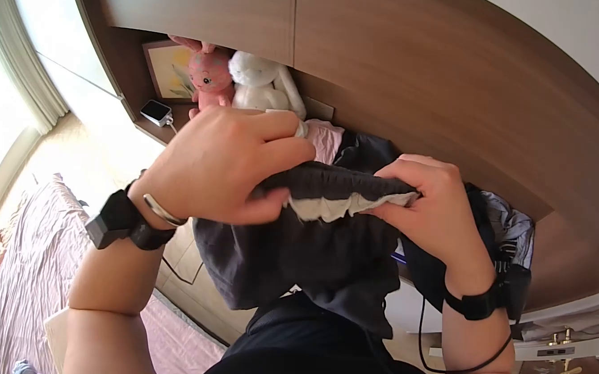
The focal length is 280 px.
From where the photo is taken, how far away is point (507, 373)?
222 mm

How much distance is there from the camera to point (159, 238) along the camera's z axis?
0.240 meters

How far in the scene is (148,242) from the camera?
232mm

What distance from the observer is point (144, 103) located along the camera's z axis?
3.189 ft

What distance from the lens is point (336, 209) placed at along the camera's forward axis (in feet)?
0.896

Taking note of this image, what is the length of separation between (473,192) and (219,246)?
0.690 meters

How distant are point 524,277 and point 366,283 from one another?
23.6 cm

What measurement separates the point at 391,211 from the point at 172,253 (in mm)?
1526

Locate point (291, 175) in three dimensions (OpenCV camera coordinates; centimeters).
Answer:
(-0.8, -1.0, 24.8)

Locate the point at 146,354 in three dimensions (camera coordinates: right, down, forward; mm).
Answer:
(-204, 207, 263)

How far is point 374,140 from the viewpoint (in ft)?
2.713

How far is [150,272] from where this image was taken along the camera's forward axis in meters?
0.282

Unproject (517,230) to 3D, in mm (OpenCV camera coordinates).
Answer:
(679, 125, 651)

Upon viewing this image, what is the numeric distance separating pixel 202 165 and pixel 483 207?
769mm

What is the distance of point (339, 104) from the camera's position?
838 mm

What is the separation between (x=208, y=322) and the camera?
1433 mm

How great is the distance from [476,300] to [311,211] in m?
0.217

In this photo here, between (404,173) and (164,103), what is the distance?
41.08 inches
